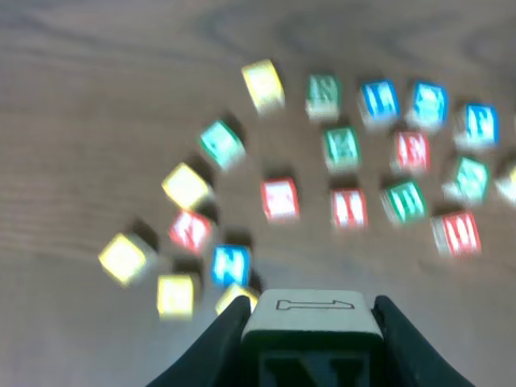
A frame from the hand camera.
What width must the gripper clear to close on the block near x=187, y=188?
Options: 1.3 centimeters | 6.7 centimeters | 3.9 centimeters | 2.2 centimeters
3.9 centimeters
the red-bordered cube near x=349, y=213 broader than 2 centimeters
Options: No | Yes
Yes
